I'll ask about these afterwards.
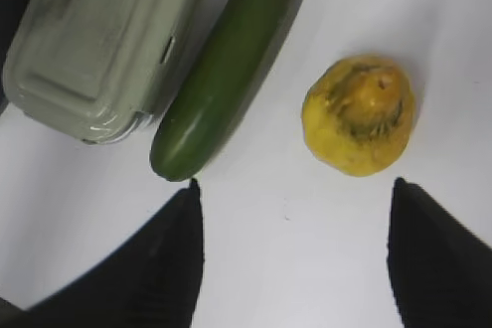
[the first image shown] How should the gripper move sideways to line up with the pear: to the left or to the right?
right
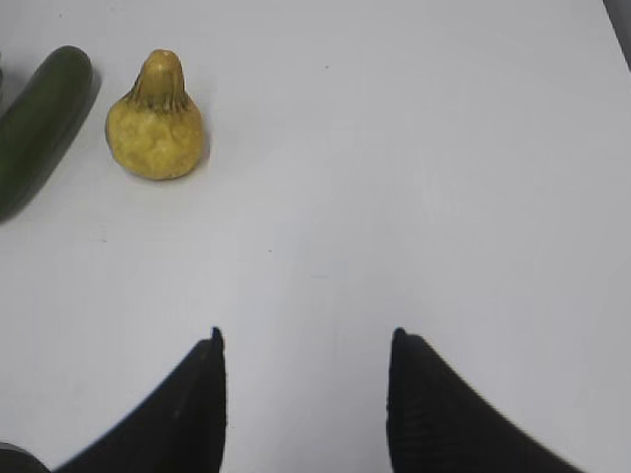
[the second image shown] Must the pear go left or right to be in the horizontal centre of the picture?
right
